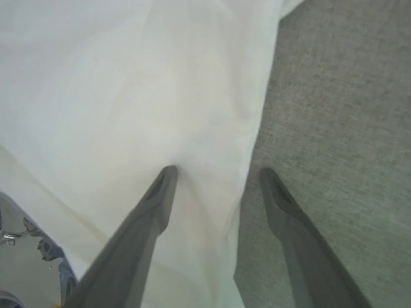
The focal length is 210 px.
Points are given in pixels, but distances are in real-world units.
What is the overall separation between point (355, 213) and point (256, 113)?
0.06 meters

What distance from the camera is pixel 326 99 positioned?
3.18 inches

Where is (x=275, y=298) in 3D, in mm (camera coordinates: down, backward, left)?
(71, -102, -35)

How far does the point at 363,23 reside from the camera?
7.3 cm

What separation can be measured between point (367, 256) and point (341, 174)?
0.04m

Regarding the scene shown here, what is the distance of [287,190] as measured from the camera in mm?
86

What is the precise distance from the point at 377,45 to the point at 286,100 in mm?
36

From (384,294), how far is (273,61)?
0.350ft

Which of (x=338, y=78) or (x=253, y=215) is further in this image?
(x=253, y=215)

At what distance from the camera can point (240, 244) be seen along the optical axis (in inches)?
4.14

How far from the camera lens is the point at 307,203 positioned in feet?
0.29

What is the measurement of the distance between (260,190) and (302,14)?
0.248ft

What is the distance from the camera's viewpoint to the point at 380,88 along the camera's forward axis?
0.240 feet

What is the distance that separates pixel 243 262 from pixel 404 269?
0.07m

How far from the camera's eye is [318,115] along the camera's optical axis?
0.08m

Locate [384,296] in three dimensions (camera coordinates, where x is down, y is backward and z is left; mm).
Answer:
(58, -81, -73)

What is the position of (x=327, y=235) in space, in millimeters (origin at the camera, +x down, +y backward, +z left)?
(35, -87, -52)

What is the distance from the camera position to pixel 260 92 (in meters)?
0.09

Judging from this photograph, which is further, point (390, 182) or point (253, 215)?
point (253, 215)

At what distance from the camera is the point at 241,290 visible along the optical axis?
11.0 cm

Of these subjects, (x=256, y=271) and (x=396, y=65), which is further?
(x=256, y=271)
